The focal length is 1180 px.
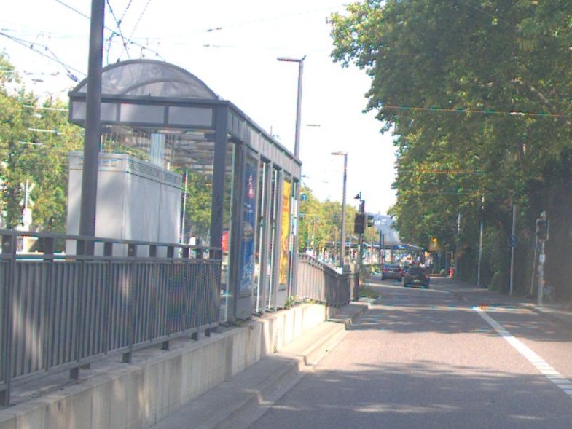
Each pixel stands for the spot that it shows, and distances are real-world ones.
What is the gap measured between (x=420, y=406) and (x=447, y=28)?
1054 inches

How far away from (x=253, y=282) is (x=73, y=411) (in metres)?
8.93

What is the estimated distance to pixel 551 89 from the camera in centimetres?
4577

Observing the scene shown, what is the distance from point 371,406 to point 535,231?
41.5 meters

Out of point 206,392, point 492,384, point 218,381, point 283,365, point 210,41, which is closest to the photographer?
point 206,392

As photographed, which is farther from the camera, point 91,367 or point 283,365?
point 283,365

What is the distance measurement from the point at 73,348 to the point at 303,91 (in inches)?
607

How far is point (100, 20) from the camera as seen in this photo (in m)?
9.06

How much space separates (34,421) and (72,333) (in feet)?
4.34

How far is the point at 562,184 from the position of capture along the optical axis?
154 feet

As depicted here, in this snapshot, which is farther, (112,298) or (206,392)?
(206,392)

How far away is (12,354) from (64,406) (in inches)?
23.6

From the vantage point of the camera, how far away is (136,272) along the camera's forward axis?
9701 millimetres

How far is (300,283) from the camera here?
22.9 m

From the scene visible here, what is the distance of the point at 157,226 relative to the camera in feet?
38.7

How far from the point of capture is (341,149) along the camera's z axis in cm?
3748

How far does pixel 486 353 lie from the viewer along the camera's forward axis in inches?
750

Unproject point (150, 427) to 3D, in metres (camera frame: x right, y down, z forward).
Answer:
(-1.06, 1.60, 9.48)

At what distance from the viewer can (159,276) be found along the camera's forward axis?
10617mm

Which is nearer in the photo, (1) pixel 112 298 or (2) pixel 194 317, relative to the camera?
(1) pixel 112 298

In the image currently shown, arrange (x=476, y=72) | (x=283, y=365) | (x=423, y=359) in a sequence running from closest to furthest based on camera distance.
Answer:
(x=283, y=365) < (x=423, y=359) < (x=476, y=72)

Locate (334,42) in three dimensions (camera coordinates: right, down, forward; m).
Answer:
(1.77, -5.89, 42.63)

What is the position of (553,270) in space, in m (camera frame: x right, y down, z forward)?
(11.58, 2.32, 50.23)
